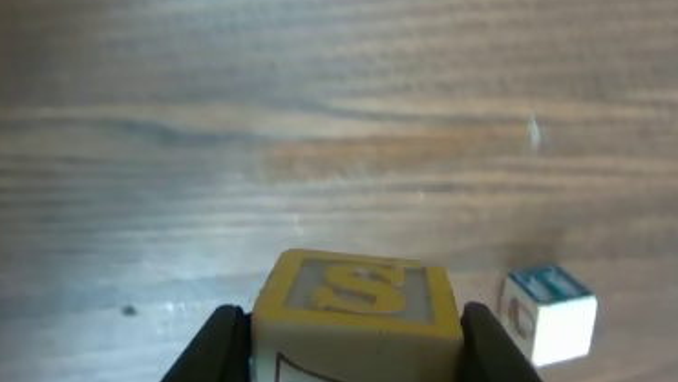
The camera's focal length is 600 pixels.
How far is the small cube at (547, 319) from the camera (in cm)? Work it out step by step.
True size: about 4.5 cm
Edges: (547, 265), (547, 364)
Apparent size = 364 - 265 = 99 px
Distance = focal length * true size / apparent size = 600 * 4.5 / 99 = 27.3 cm
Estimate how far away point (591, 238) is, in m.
0.29
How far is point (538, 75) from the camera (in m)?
0.25
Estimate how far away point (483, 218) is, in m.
0.27
